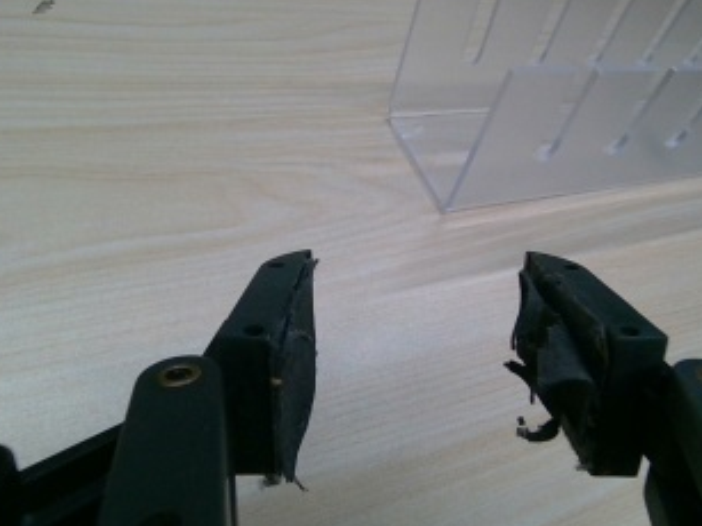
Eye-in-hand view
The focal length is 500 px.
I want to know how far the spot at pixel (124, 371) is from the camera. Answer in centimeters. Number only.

14.7

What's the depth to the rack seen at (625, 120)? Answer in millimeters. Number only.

196

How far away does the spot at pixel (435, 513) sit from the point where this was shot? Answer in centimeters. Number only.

13.7

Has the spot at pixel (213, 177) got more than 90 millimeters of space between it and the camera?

yes

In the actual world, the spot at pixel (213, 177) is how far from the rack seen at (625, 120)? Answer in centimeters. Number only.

16.8

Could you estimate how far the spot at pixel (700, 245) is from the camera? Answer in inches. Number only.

9.1

